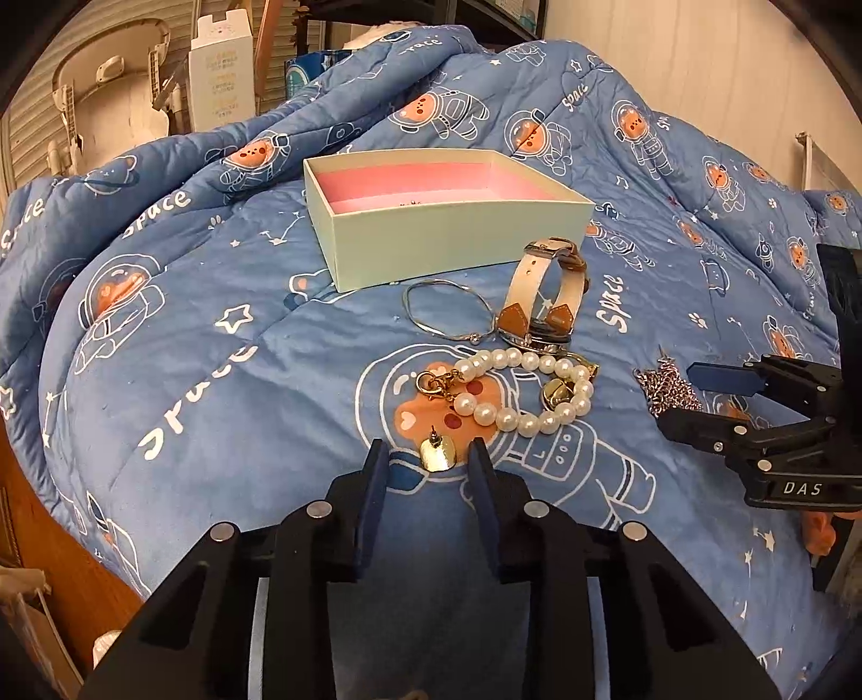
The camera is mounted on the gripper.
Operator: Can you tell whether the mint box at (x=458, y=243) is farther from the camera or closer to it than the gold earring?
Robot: Farther
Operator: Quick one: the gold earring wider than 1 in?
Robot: No
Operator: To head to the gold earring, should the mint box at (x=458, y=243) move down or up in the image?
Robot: Down
